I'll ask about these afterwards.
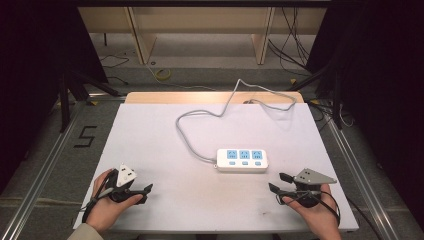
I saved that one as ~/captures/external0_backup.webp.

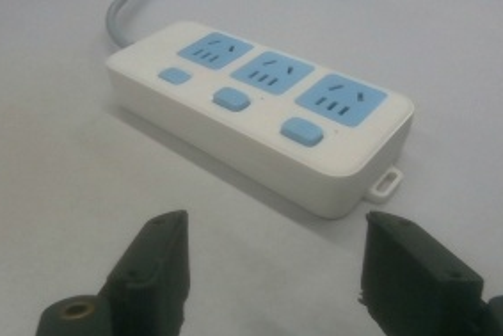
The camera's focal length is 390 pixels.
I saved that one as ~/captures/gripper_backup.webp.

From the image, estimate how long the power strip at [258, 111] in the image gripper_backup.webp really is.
Probably 16.8 cm.
